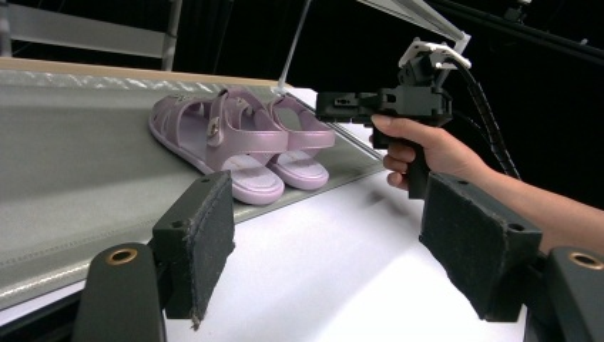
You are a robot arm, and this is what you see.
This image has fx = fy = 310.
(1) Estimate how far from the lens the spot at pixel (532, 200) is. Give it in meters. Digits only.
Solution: 0.290
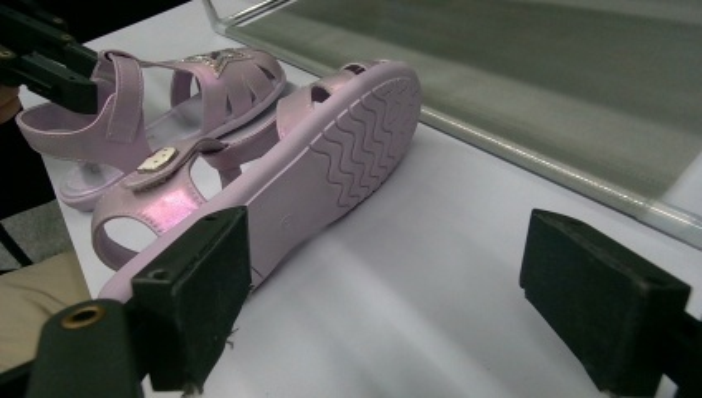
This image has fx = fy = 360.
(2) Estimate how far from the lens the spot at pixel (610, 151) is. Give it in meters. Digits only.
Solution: 0.186
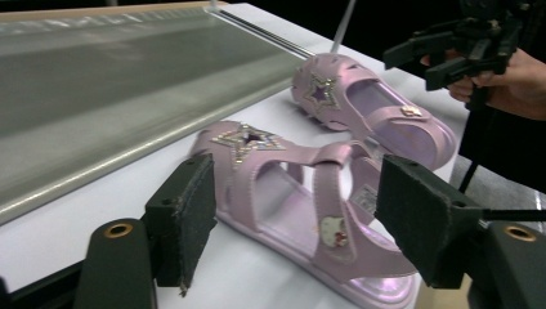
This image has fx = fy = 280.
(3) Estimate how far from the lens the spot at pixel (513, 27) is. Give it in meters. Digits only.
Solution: 0.282
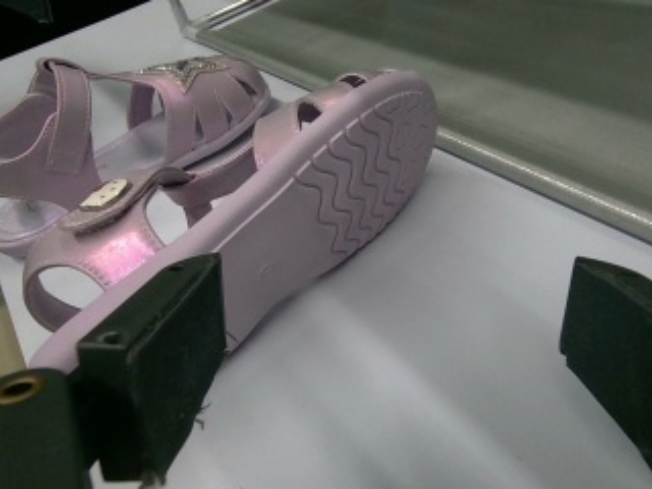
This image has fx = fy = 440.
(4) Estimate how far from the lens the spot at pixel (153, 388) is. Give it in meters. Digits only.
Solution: 0.069
